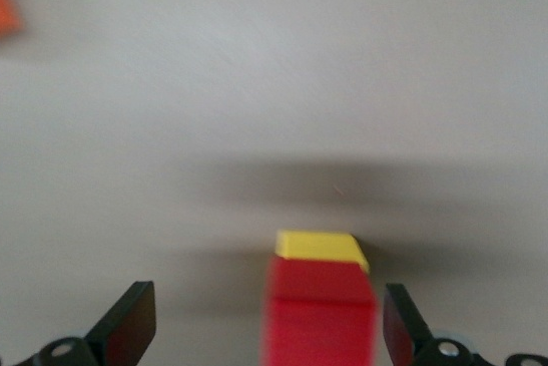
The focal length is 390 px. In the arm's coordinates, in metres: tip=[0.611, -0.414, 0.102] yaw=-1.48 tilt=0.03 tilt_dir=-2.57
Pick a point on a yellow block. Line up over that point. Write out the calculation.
Yellow block: pixel (295, 245)
Spot straight below the gripper: (277, 218)
Error right in the image ≈ 0.012 m
Error up in the image ≈ -0.011 m
Image right, in the arm's axes = (cos(yaw), sin(yaw)) = (cos(-1.48), sin(-1.48)) = (0.091, -0.996)
Image up, in the arm's axes = (-sin(yaw), cos(yaw)) = (0.996, 0.091)
Move = error right × image right + error up × image up = 0.012 × (0.091, -0.996) + (-0.011) × (0.996, 0.091) = (-0.010, -0.013) m
Target = tip + move = (0.611, -0.414) + (-0.010, -0.013) = (0.601, -0.427) m
Distance to move = √((-0.010)² + (-0.013)²) = 0.016 m
Lined up already (within 0.02 m)? 0.016 < 0.02, so yes
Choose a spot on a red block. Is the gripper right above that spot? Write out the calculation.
Red block: pixel (322, 303)
Spot straight below the gripper: (277, 218)
Error right in the image ≈ 0.023 m
Error up in the image ≈ -0.011 m
Image right, in the arm's axes = (cos(yaw), sin(yaw)) = (cos(-1.48), sin(-1.48)) = (0.091, -0.996)
Image up, in the arm's axes = (-sin(yaw), cos(yaw)) = (0.996, 0.091)
Move = error right × image right + error up × image up = 0.023 × (0.091, -0.996) + (-0.011) × (0.996, 0.091) = (-0.009, -0.024) m
Target = tip + move = (0.611, -0.414) + (-0.009, -0.024) = (0.602, -0.438) m
Distance to move = √((-0.009)² + (-0.024)²) = 0.026 m
Lined up (within 0.02 m)? 0.026 ≥ 0.02, so no
